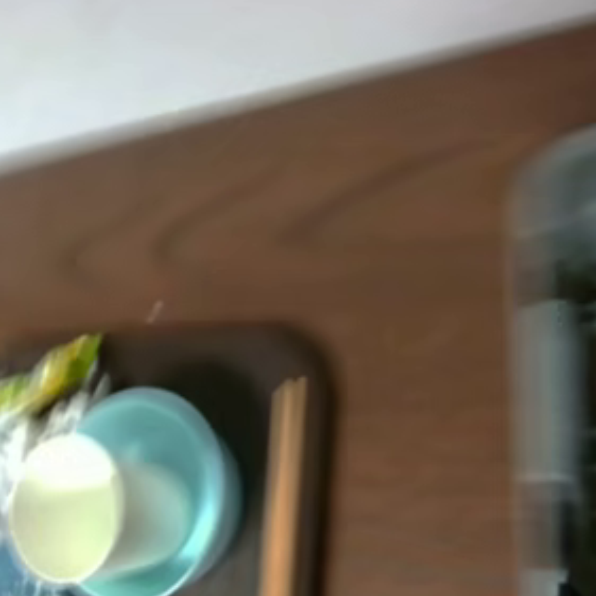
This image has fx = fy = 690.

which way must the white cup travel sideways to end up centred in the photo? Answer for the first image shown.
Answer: right
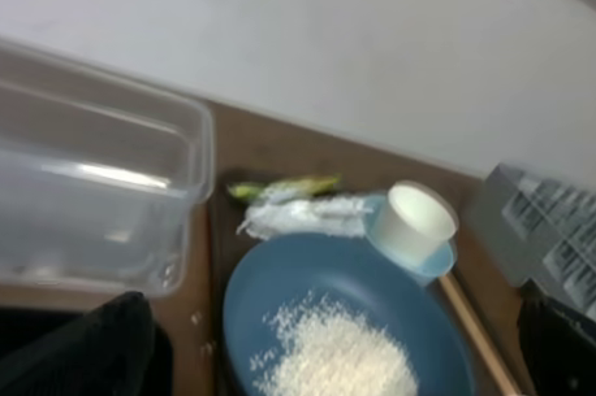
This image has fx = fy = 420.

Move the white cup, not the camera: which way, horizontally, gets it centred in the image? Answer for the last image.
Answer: left
